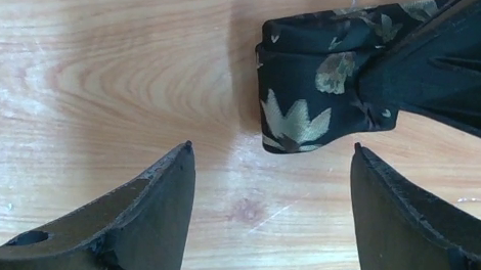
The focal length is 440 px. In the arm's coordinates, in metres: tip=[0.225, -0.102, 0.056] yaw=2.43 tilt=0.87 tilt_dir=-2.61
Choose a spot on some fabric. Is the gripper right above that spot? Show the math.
Fabric: pixel (318, 47)
Going straight down, the gripper lands at: (233, 133)
Gap right in the picture ≈ 0.023 m
Gap up in the picture ≈ 0.037 m
Picture right, in the arm's axes = (cos(yaw), sin(yaw)) = (cos(2.43), sin(2.43)) = (-0.757, 0.653)
Picture up, in the arm's axes = (-sin(yaw), cos(yaw)) = (-0.653, -0.757)
Move = gap right · picture right + gap up · picture up = 0.023 · (-0.757, 0.653) + 0.037 · (-0.653, -0.757) = (-0.042, -0.013) m
New position = tip + move = (0.225, -0.102) + (-0.042, -0.013) = (0.183, -0.115) m
Length of the move = √((-0.042)² + (-0.013)²) = 0.044 m
Lined up (within 0.02 m)? 0.044 ≥ 0.02, so no
